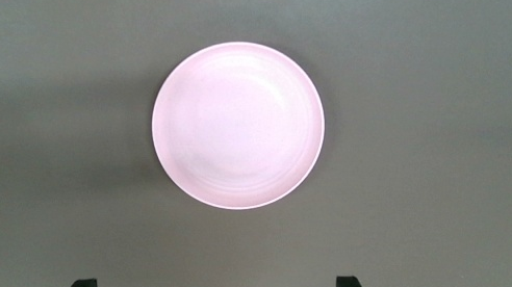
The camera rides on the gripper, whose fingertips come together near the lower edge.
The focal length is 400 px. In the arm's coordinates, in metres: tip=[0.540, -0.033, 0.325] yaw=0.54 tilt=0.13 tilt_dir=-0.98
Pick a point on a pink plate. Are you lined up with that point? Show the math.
Pink plate: pixel (237, 125)
Where the gripper would land: (230, 121)
Gap right in the image ≈ 0.009 m
Gap up in the image ≈ -0.005 m
Image right, in the arm's axes = (cos(yaw), sin(yaw)) = (cos(0.54), sin(0.54)) = (0.858, 0.514)
Image up, in the arm's axes = (-sin(yaw), cos(yaw)) = (-0.514, 0.858)
Move = gap right · image right + gap up · image up = 0.009 · (0.858, 0.514) + (-0.005) · (-0.514, 0.858) = (0.010, 0.000) m
Target = tip + move = (0.540, -0.033) + (0.010, 0.000) = (0.550, -0.033) m
Distance to move = √(0.010² + 0.000²) = 0.010 m
Lined up (within 0.02 m)? 0.010 < 0.02, so yes
